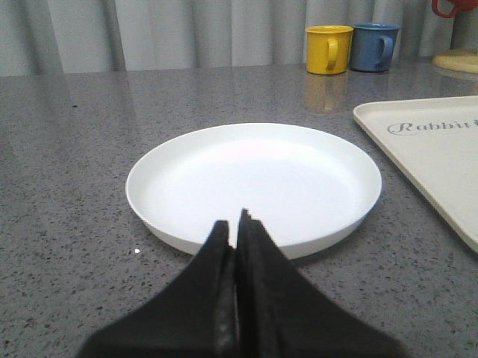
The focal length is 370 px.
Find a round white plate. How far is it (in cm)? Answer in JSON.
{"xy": [254, 183], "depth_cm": 29.2}
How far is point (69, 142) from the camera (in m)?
0.386
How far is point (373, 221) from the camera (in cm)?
24.0
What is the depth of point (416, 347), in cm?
15.8
